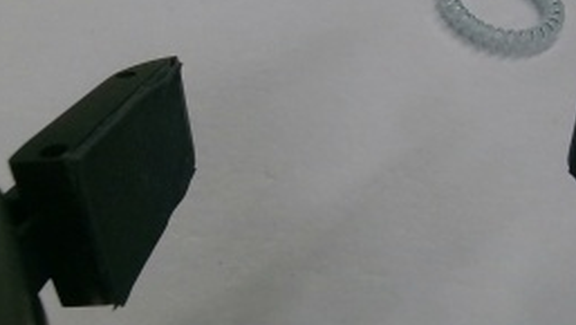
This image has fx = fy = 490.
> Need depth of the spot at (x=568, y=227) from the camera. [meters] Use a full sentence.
Measured from the camera, the spot at (x=568, y=227) is 0.153 m away.
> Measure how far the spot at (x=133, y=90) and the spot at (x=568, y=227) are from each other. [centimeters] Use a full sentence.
The distance separating the spot at (x=133, y=90) and the spot at (x=568, y=227) is roughly 14.1 cm.
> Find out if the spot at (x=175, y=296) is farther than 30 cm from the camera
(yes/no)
no
